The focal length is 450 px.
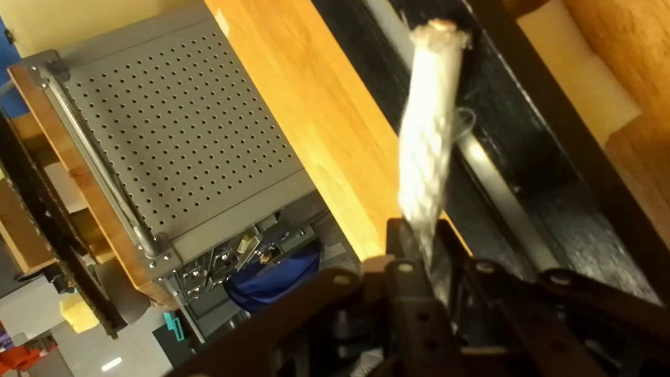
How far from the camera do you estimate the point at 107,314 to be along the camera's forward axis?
955 millimetres

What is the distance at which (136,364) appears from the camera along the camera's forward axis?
432.7 centimetres

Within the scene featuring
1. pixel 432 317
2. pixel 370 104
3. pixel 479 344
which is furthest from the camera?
pixel 370 104

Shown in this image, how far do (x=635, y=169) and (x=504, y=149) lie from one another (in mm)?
64

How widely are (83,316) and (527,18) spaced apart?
103.4 centimetres

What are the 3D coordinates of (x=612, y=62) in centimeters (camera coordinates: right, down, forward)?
(9.8, -4.5, 15.9)

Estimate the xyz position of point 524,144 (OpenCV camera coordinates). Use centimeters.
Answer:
(5.8, -1.3, 13.8)

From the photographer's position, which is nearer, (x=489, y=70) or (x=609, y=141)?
(x=489, y=70)

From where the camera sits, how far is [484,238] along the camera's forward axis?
0.18 metres

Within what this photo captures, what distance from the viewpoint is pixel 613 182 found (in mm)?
130

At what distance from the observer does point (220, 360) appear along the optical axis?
0.09 meters

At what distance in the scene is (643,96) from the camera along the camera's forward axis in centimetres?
15.6

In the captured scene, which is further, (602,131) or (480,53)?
(602,131)

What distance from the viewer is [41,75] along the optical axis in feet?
3.00

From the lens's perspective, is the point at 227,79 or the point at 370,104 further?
the point at 227,79

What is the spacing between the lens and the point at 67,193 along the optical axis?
1.06 m

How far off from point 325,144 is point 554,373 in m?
0.32

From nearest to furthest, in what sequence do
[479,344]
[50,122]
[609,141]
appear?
[479,344] < [609,141] < [50,122]

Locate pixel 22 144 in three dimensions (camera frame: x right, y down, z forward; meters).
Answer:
(-0.651, -0.092, 0.944)

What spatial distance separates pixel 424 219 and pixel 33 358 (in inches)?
185.75

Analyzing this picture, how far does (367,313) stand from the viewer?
0.12 meters

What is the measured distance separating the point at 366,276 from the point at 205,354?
0.05 m

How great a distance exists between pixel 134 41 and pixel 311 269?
6.679 ft
